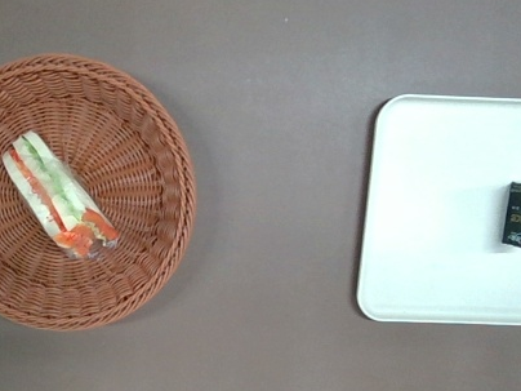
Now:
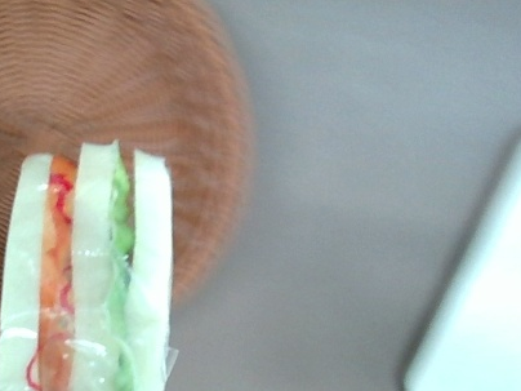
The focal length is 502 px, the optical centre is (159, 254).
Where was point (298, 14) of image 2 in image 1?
[206, 75]
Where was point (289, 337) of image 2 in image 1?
[265, 291]
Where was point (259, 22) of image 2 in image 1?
[183, 85]
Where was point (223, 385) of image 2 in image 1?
[229, 340]
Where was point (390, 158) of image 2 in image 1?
[294, 148]
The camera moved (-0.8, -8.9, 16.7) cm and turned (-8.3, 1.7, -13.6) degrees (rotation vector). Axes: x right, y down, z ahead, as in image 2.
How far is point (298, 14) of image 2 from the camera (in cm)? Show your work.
In image 1: (206, 75)
Lens distortion: small
Corrected for the turn = (206, 75) rotated by (8.3, -1.7, 13.6) degrees = (246, 5)
Parallax in x = 246 − 298 = -52 px
Pixels from centre = 246 − 159 = 87 px
Depth = (focal length × move right − pixels from centre × move ahead) ÷ parallax = (502 × (-0.8) − 87 × 16.7) ÷ (-52) = (-401.6 − 1452.9) ÷ (-52) = -1854.5 ÷ (-52) = 35.7 cm
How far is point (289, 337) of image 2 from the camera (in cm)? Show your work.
In image 1: (265, 291)
Lens distortion: small
Corrected for the turn = (265, 291) rotated by (8.3, -1.7, 13.6) degrees = (246, 241)
Parallax in y = 241 − 337 = -96 px
Pixels from centre = 241 − 254 = -13 px
Depth = (focal length × move down − pixels from centre × move ahead) ÷ parallax = (502 × (-8.9) − (-13) × 16.7) ÷ (-96) = (-4467.8 − (-217.1)) ÷ (-96) = -4250.7 ÷ (-96) = 44.3 cm
